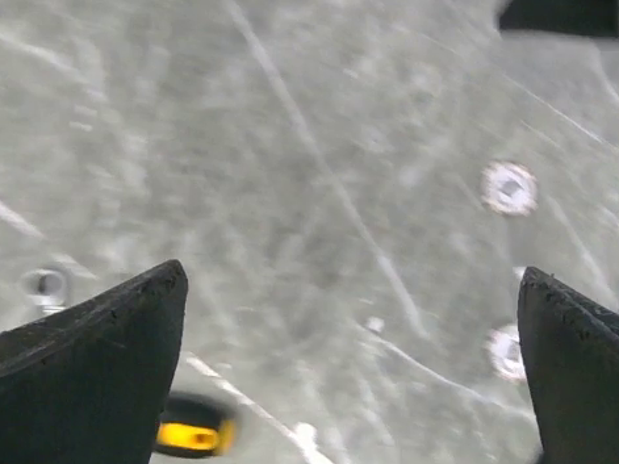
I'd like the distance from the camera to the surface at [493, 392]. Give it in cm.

36 cm

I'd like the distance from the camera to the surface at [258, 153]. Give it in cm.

38 cm

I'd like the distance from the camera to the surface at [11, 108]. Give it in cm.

38 cm

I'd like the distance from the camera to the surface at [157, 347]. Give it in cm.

13 cm

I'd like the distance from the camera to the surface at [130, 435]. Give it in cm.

12 cm

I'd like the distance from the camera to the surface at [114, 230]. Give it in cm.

37 cm

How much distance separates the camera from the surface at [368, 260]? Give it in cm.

37 cm

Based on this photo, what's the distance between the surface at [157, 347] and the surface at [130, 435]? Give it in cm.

2 cm

